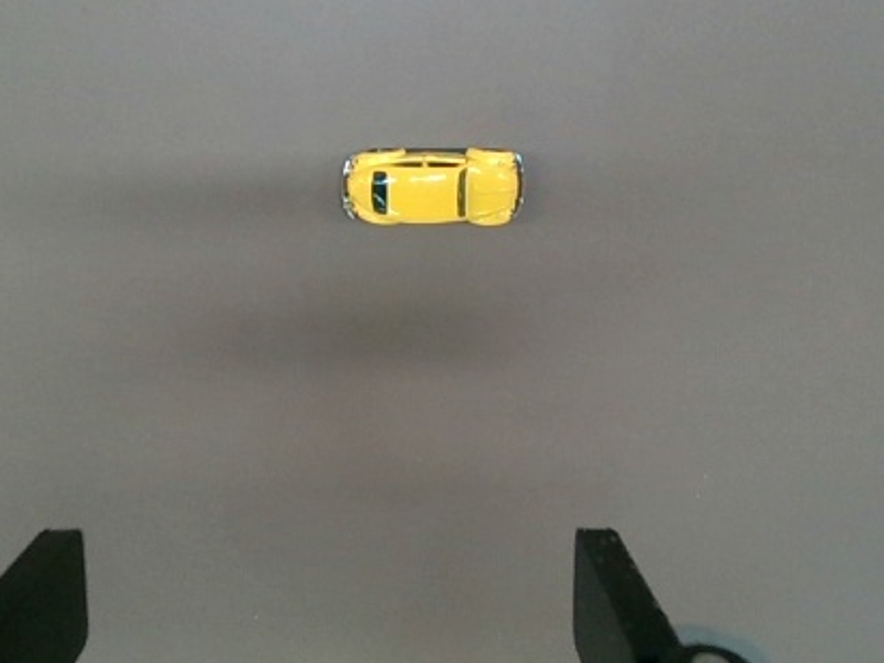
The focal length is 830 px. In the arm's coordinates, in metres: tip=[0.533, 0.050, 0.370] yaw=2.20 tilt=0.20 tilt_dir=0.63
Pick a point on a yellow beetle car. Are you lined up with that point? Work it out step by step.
Yellow beetle car: pixel (393, 185)
Where the gripper would land: (366, 168)
Offset right in the image ~ 0.017 m
Offset up in the image ~ -0.010 m
Image right, in the arm's axes = (cos(yaw), sin(yaw)) = (cos(2.20), sin(2.20)) = (-0.589, 0.808)
Image up, in the arm's axes = (-sin(yaw), cos(yaw)) = (-0.808, -0.589)
Move = offset right * image right + offset up * image up = 0.017 * (-0.589, 0.808) + (-0.010) * (-0.808, -0.589) = (-0.002, 0.020) m
New position = tip + move = (0.533, 0.050) + (-0.002, 0.020) = (0.531, 0.070) m
Distance to move = sqrt((-0.002)**2 + 0.020**2) = 0.02010 m
Lined up (within 0.02 m)? 0.02010 >= 0.02, so no
